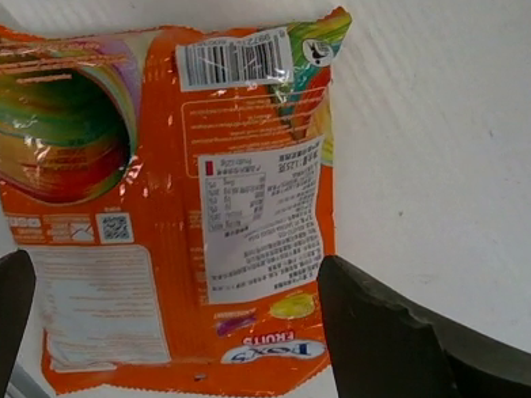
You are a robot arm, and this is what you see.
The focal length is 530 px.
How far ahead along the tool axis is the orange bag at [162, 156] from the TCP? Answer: Looks like 43 mm.
